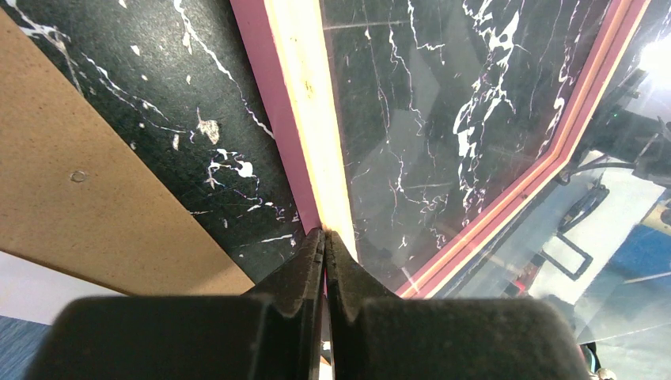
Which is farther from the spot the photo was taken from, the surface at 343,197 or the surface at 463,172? the surface at 463,172
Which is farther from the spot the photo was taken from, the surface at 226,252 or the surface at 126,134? the surface at 226,252
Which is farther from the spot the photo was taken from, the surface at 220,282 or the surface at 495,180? the surface at 495,180
